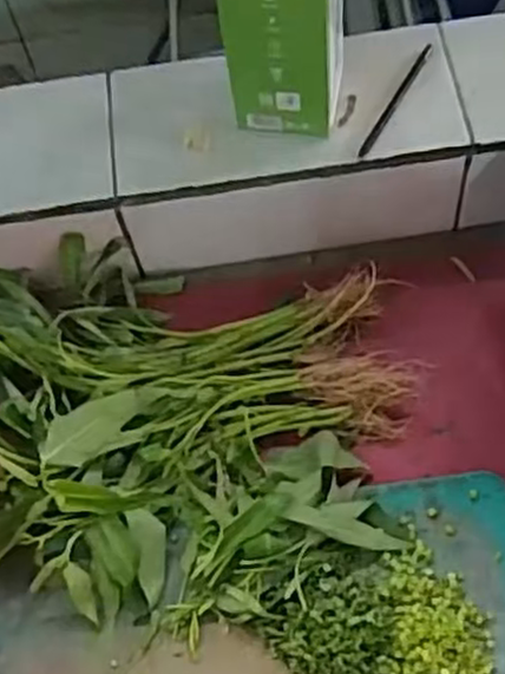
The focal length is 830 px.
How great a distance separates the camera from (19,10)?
68.01 inches

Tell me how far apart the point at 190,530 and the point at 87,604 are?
96 mm

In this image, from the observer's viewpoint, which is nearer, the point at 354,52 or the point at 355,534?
the point at 355,534

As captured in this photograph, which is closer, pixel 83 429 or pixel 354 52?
pixel 83 429

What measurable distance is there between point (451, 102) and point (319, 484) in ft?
1.146

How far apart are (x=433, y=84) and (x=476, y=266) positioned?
163 millimetres

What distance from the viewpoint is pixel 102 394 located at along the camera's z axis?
692 millimetres

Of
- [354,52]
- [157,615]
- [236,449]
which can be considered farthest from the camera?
[354,52]

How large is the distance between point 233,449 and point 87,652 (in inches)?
7.66

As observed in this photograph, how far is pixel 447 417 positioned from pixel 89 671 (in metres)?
0.352

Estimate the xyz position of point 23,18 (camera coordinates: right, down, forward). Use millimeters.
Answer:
(-450, -620, 1737)

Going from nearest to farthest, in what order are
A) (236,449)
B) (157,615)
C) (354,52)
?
(157,615), (236,449), (354,52)

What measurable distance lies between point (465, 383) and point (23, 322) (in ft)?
1.278

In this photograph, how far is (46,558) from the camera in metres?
0.625

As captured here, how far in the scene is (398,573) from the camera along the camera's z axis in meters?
0.609

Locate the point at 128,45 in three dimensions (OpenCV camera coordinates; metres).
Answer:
(-0.252, -0.587, 1.784)

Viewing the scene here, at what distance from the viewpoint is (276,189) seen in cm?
73.7

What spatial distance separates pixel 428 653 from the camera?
0.564m

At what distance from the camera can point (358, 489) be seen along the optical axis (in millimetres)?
654

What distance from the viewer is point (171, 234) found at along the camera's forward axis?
31.06 inches

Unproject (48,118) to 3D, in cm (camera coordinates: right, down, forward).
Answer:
(-18.4, -19.5, 78.6)

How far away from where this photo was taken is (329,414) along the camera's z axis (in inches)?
26.86

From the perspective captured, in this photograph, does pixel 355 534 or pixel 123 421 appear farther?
pixel 123 421
